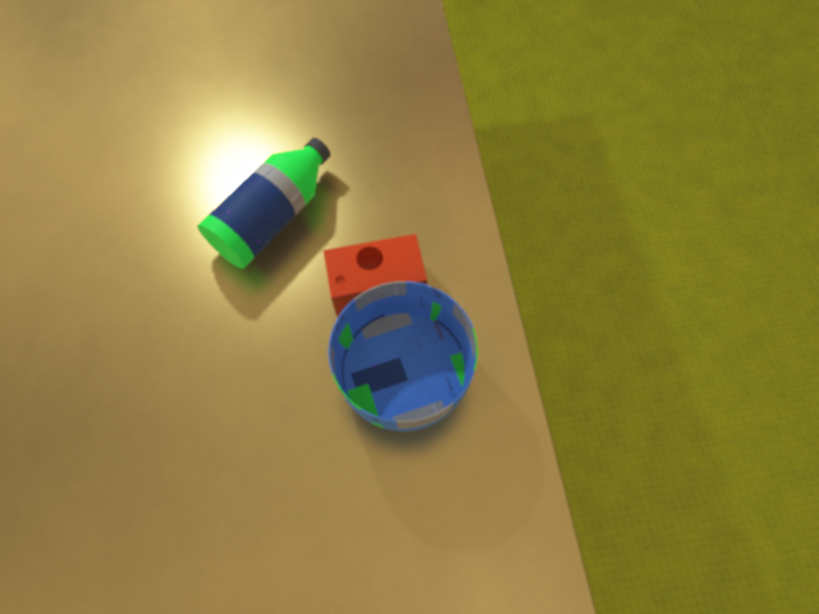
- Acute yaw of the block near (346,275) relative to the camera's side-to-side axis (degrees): 11
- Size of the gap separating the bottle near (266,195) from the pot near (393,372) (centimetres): 13.6
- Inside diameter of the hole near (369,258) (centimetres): 2.9
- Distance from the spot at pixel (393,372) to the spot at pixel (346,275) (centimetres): 11.2
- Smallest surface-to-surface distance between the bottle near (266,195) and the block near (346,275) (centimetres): 6.6
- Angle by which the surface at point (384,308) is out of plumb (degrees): 10
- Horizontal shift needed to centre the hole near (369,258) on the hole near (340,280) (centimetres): 3.9
